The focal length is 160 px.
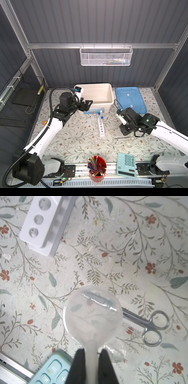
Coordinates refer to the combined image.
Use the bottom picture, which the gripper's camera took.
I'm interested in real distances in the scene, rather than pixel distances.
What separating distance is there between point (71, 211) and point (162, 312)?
22.0 centimetres

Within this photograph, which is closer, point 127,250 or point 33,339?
point 127,250

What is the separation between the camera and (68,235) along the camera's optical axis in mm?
256

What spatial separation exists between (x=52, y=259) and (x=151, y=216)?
0.588 ft

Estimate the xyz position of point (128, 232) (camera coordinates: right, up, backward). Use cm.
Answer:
(5.7, 9.1, -25.2)

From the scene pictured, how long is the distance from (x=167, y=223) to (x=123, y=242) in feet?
0.253

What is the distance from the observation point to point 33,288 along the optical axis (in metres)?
0.271

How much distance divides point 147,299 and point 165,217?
5.12 inches

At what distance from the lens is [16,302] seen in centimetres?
27.6

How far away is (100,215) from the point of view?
249 mm

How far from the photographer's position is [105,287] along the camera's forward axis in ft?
0.872

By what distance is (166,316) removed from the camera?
0.883 ft

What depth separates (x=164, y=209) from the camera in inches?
9.61

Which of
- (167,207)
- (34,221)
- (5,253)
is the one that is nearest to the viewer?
(34,221)

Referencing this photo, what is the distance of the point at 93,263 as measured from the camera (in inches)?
10.28

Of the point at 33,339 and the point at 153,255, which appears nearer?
the point at 153,255

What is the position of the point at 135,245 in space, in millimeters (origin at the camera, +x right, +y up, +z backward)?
(68, 71, -254)
